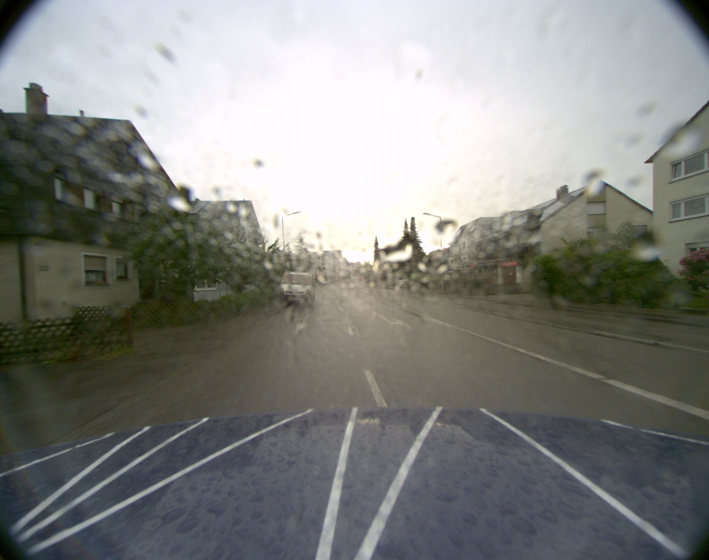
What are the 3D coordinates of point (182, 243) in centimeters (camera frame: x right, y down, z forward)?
(-690, -157, 990)

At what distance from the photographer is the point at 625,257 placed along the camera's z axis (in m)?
10.7

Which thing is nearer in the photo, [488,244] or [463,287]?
[463,287]

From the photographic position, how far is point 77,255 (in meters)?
9.30

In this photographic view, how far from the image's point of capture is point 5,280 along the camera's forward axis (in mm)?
7808

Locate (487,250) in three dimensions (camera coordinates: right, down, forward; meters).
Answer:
(20.93, -5.13, 39.68)

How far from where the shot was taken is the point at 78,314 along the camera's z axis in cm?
900

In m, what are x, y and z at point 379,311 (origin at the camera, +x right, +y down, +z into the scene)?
(1.26, 1.53, 13.41)

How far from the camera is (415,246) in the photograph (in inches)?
2538

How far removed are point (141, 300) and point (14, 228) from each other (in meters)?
5.35

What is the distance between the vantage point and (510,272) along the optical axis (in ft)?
79.3

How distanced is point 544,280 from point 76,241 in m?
21.6

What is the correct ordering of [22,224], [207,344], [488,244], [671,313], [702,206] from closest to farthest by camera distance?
1. [207,344]
2. [22,224]
3. [671,313]
4. [702,206]
5. [488,244]

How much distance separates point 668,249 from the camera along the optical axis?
17.2 metres

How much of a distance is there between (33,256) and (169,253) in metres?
3.48

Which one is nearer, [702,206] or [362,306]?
[362,306]

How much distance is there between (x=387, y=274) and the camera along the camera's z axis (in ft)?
204

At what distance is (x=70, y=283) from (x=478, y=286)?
989 inches

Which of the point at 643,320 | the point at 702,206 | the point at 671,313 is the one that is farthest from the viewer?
the point at 702,206

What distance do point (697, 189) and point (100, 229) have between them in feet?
106

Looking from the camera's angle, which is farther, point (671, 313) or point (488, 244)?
point (488, 244)

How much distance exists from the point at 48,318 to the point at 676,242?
109ft

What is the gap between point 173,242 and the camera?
9.97m
